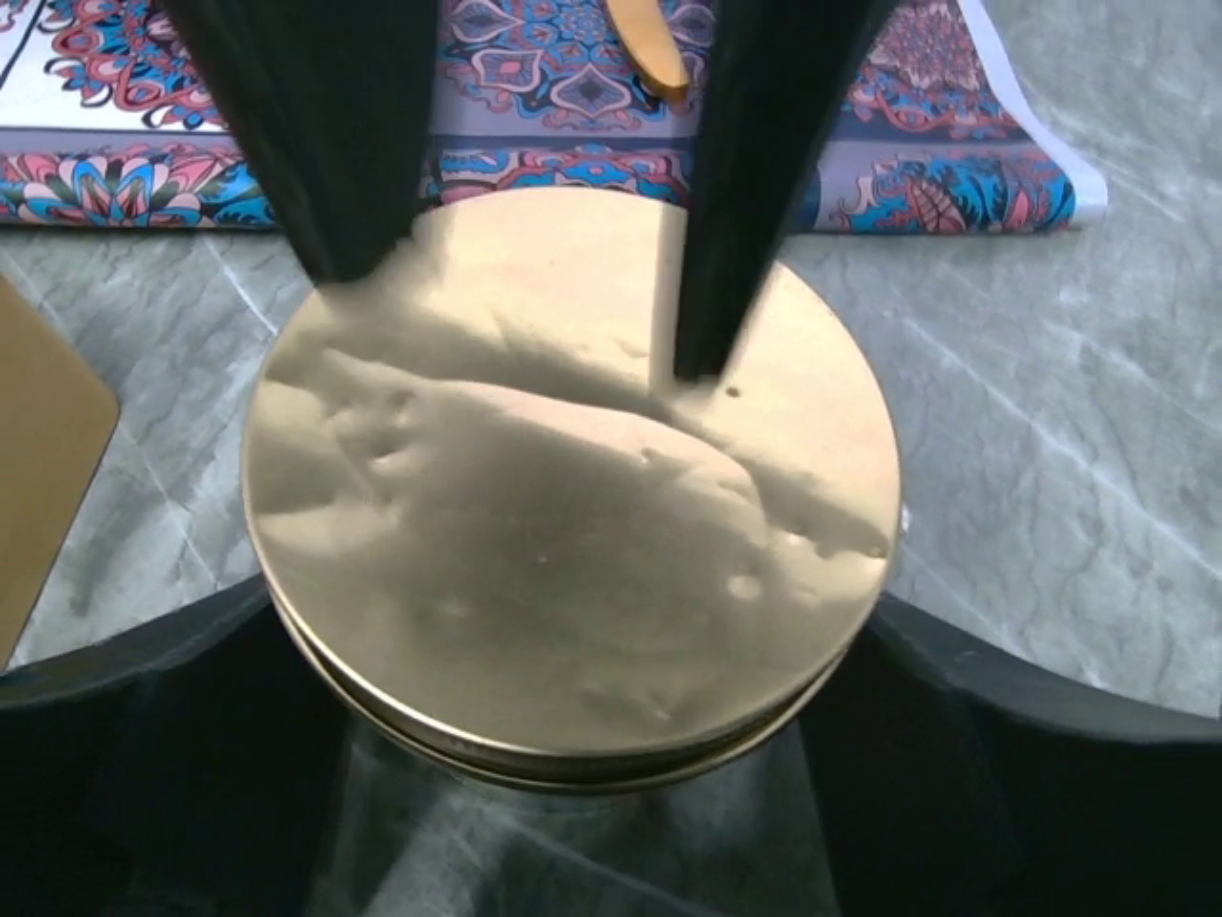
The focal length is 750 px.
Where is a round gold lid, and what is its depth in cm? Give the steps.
Location: (558, 554)
Edge pixels: (243, 473), (898, 473)
Size in the image = 898 - 243 = 655 px
Actual size ≈ 7.3 cm
Depth = focal length · actual size / size in the image = 750 · 7.3 / 655 = 8.4 cm
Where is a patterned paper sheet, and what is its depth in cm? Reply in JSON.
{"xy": [111, 132], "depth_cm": 21.0}
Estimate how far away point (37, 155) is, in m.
0.18
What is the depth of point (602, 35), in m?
0.24
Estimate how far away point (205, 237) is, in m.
0.19
